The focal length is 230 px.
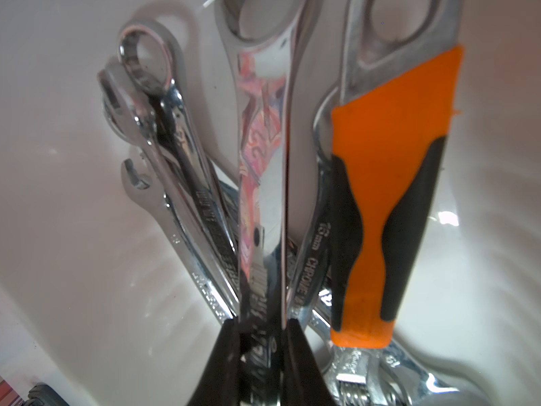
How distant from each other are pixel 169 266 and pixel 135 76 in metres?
0.096

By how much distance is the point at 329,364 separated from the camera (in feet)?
0.407

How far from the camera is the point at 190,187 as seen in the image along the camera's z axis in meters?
0.106

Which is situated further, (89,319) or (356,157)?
(89,319)

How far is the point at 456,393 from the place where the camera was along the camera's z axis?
11.3 centimetres

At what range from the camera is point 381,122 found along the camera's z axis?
2.39 inches

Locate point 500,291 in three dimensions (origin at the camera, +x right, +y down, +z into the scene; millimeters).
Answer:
(93, 33, 93)

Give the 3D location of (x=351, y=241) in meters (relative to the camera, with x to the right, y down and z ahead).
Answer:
(0.027, 0.012, 0.077)

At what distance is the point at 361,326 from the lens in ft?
0.296

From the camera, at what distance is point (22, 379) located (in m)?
0.336

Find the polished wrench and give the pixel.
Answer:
[262,169]

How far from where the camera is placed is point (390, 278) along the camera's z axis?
0.078 meters

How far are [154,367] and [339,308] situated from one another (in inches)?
4.15

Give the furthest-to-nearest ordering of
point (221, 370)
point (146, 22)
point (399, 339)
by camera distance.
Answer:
point (399, 339), point (146, 22), point (221, 370)

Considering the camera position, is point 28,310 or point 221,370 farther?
point 28,310

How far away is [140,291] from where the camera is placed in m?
0.122

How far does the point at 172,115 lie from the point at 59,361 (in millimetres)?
109

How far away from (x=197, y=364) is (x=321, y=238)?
0.373 feet
